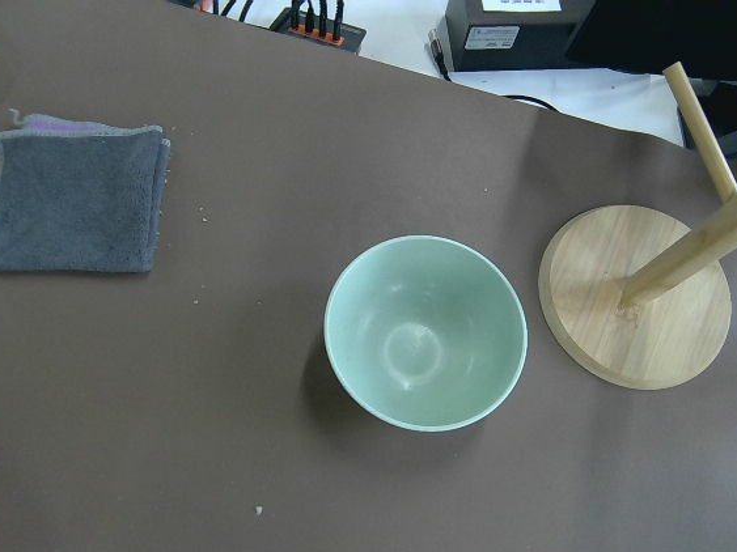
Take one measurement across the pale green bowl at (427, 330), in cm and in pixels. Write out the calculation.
Physical size ≈ 13.2 cm
Edge pixels: (353, 261), (496, 404)
Size in pixels = √((496 - 353)² + (404 - 261)²) = 202 px
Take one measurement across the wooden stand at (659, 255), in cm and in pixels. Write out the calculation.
Physical size ≈ 12.7 cm
Edge pixels: (580, 216), (728, 289)
Size in pixels = √((728 - 580)² + (289 - 216)²) = 165 px
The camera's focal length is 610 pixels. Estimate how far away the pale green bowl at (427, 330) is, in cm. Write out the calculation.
Distance from the camera = focal length · physical size / size in pixels = 610 · 13.2 / 202 = 39.9 cm
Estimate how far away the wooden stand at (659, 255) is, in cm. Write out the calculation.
Distance from the camera = focal length · physical size / size in pixels = 610 · 12.7 / 165 = 47.0 cm
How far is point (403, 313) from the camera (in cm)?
44.3
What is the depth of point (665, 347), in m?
0.453
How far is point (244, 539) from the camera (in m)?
0.401
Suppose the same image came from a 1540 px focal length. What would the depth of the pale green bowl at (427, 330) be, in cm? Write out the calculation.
Distance from the camera = focal length · physical size / size in pixels = 1540 · 13.2 / 202 = 100.6 cm
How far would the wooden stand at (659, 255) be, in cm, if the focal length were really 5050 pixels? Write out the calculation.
Distance from the camera = focal length · physical size / size in pixels = 5050 · 12.7 / 165 = 388.7 cm
